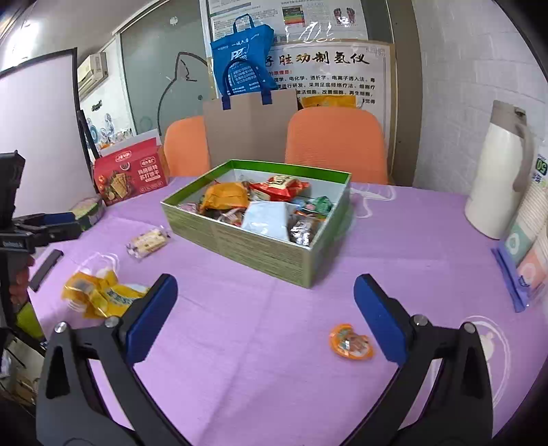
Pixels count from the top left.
The distance from the camera to the cardboard sheet located at x=249, y=126 is 83.2 cm.
In this image, the point at x=184, y=110 is behind the small orange wrapped sweet located at x=350, y=341 by roughly 103.4 cm.
From where the picture was taken, the point at x=428, y=196 is about 37.6 cm away.
In camera coordinates, the blue bag located at x=245, y=61 has a depth of 75.5 cm.
